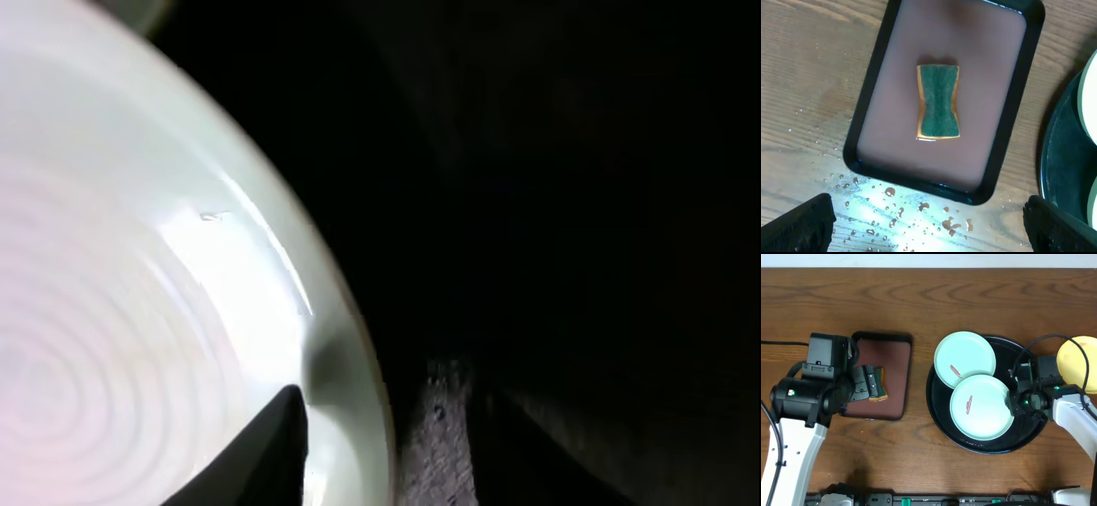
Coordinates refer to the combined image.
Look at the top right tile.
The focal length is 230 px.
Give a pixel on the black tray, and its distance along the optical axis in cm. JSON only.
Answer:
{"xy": [1061, 161], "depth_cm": 31.8}

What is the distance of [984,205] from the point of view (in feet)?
1.042

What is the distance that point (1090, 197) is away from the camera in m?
0.309

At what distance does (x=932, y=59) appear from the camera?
30.6cm

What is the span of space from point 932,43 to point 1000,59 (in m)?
0.095

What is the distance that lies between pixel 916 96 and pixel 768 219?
0.831 feet

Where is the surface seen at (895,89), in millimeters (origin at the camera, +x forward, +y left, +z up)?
(302, 45, 49)

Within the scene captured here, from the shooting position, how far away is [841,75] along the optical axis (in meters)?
0.301

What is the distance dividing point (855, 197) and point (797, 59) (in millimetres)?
196

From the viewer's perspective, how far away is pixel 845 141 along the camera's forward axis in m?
0.294

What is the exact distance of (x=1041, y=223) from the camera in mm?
82

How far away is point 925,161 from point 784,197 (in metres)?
0.193

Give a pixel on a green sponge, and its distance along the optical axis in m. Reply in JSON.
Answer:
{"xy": [938, 101], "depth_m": 0.281}

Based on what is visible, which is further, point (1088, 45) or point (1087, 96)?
point (1088, 45)

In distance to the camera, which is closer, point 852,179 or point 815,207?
point 815,207

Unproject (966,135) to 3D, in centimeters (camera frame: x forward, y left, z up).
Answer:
(31.0, -5.1, -1.3)

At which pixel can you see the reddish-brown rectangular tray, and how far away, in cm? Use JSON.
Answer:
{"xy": [998, 140], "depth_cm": 31.1}

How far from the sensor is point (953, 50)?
30.7 cm

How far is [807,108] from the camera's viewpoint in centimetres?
29.8

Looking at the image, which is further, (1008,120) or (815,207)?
(1008,120)
